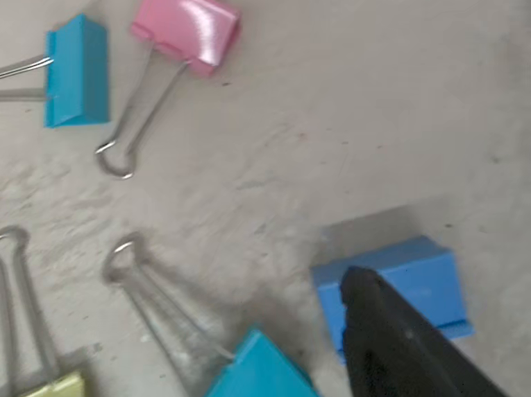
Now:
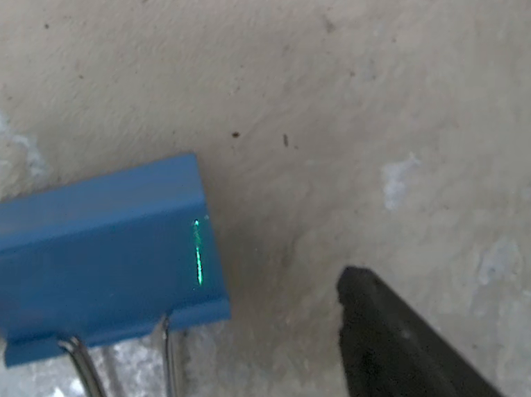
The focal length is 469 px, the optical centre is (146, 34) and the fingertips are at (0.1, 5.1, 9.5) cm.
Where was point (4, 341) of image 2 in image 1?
[331, 353]
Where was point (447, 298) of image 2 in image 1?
out of view
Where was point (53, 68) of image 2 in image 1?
[329, 187]
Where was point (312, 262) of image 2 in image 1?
[513, 307]
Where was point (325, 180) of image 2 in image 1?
[513, 254]
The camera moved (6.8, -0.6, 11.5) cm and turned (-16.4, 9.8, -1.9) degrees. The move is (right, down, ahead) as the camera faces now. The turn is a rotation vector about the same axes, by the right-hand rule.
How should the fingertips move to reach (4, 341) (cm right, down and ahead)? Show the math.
Same point in image 1: (331, 353)
Lens distortion: small
Without the rotation = (331, 353) rotated by (16.4, -9.8, 1.9) degrees = (219, 179)
Disparity in x = 219 − 4 = 215 px
Pixels from centre = 219 − 146 = 73 px
Depth = (focal length × move right − pixels from centre × move ahead) / disparity = (469 × 6.8 − 73 × 11.5) / 215 = (3189.2 − 839.5) / 215 = 2349.7 / 215 = 10.9 cm
Right of the camera ≈ -3.3 cm
Down from the camera ≈ 6.7 cm
From the fingertips = (right, down, depth) − fingertips = (-3.3, 6.7, 10.9) − (0.1, 5.1, 9.5) = (-3.4, 1.6, 1.4) cm
Would the fingertips close on that exact spot? no
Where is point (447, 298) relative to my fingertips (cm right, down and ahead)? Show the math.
Same point in image 1: out of view, so can't triangulate
Estimated depth ≈ 11.0 cm
Right of the camera ≈ 7.1 cm
Down from the camera ≈ 5.8 cm
From the fingertips = (right, down, depth) − fingertips = (7.1, 5.8, 11.0) − (0.1, 5.1, 9.5) = (7.0, 0.7, 1.5) cm
Would the fingertips close on that exact spot? no
